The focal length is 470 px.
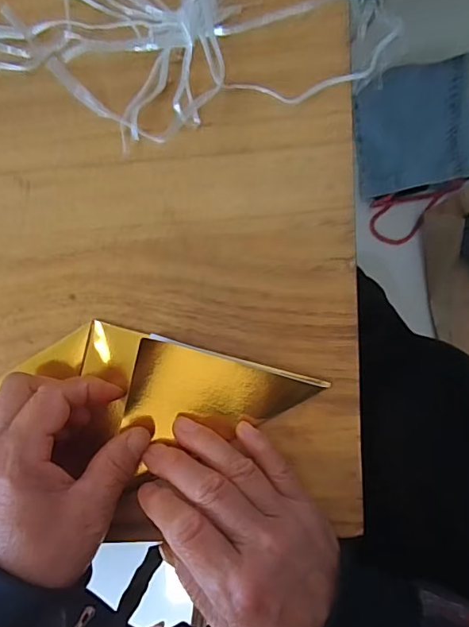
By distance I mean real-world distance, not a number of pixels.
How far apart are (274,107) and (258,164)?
29 millimetres

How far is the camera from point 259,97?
0.884 ft

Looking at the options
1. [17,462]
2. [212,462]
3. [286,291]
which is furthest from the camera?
[286,291]

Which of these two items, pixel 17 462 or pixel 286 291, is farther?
pixel 286 291

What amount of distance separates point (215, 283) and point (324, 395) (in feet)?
0.288

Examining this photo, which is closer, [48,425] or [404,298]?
[48,425]

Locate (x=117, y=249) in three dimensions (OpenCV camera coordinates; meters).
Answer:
(-0.066, -0.034, 0.278)

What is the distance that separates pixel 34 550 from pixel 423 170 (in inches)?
25.94

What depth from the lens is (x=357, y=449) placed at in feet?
0.853

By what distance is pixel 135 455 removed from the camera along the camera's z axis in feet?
0.822

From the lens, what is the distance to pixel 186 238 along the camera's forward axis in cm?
27.4

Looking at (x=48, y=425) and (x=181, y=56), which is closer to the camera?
(x=48, y=425)

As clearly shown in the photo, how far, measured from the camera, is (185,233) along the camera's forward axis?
0.899 feet

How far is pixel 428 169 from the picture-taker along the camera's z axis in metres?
0.677

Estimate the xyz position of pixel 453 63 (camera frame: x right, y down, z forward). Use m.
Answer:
(0.283, -0.315, 0.660)

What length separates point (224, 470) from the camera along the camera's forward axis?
0.241m

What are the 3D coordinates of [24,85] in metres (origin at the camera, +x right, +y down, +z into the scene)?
(-0.114, -0.122, 0.283)

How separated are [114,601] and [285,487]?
31.2 centimetres

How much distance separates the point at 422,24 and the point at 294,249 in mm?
668

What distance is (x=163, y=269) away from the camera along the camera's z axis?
27.5 cm

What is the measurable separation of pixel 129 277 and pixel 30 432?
101 millimetres

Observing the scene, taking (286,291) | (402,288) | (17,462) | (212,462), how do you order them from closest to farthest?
(17,462)
(212,462)
(286,291)
(402,288)

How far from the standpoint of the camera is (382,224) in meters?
0.714
